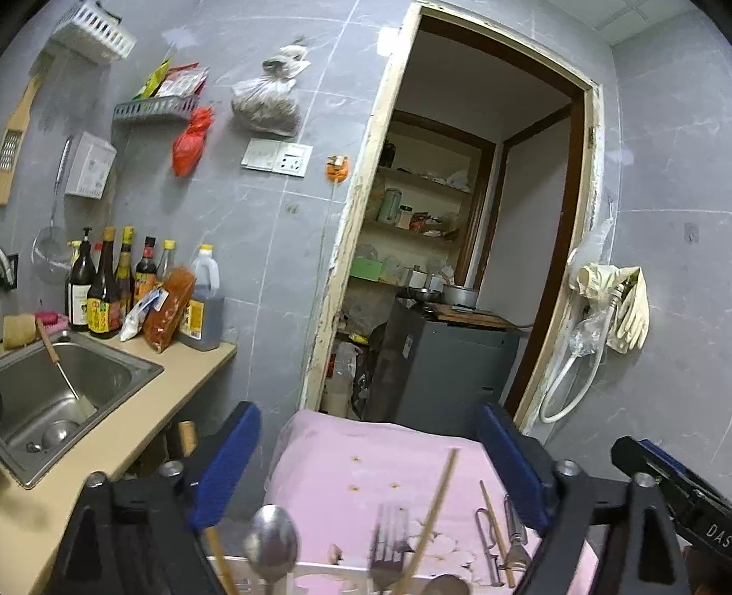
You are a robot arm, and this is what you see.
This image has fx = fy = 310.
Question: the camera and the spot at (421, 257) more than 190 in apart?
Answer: no

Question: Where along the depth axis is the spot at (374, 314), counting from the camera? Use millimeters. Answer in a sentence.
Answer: The spot at (374, 314) appears at a camera distance of 2073 mm.

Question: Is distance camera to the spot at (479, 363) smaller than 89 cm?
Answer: no

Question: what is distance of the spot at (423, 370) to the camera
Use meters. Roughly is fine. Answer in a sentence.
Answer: The spot at (423, 370) appears at a camera distance of 1.17 m.

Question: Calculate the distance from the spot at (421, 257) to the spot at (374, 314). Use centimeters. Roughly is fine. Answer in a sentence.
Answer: The actual distance between the spot at (421, 257) and the spot at (374, 314) is close to 52 cm.

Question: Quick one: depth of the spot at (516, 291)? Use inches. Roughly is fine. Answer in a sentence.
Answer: From where the picture was taken, the spot at (516, 291) is about 55 in away.

